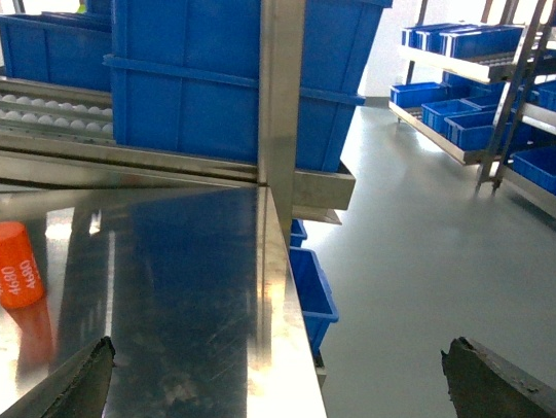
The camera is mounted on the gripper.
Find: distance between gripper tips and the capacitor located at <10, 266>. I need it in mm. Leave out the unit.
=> 399
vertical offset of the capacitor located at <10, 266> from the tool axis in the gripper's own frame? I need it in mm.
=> down 149
